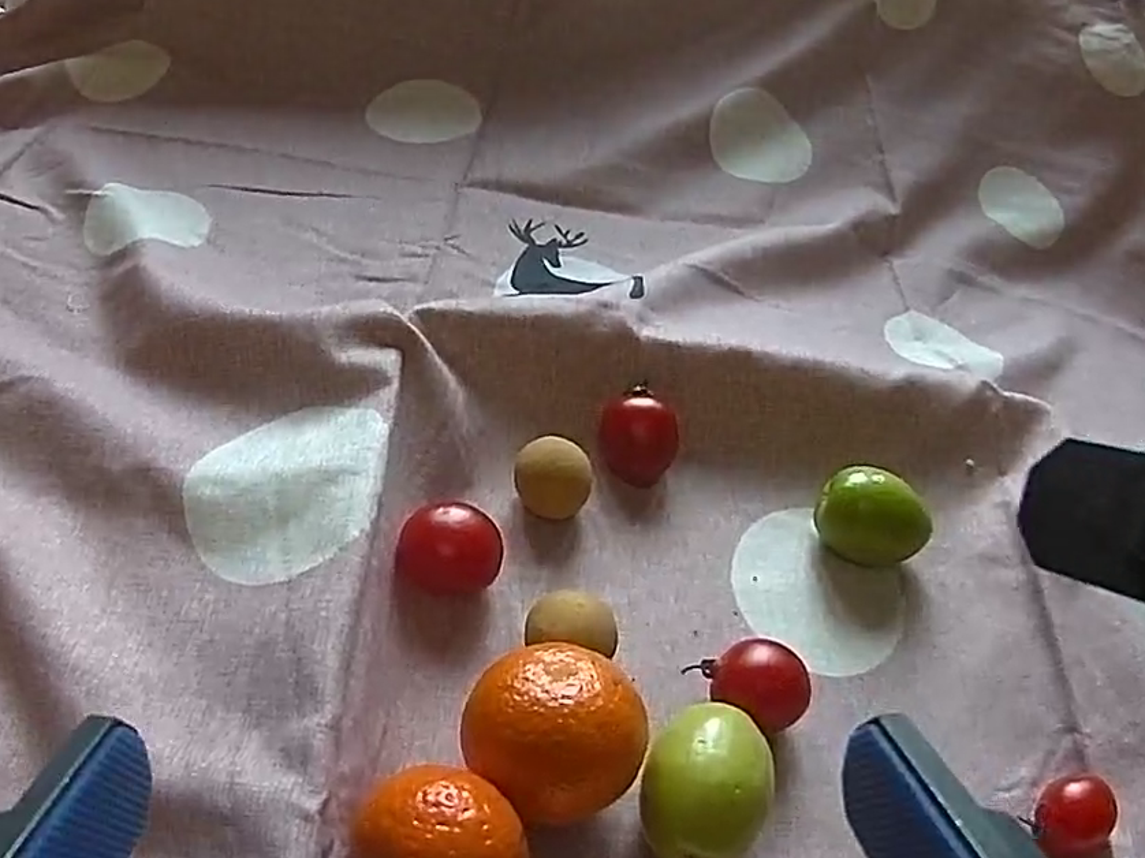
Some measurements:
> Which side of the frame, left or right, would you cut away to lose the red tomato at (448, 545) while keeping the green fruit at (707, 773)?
Left.
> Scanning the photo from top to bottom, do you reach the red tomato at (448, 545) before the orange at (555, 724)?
Yes.
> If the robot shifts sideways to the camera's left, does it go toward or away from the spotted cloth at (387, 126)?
Toward.
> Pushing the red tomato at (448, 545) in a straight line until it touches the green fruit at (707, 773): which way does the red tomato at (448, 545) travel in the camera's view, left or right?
Right.
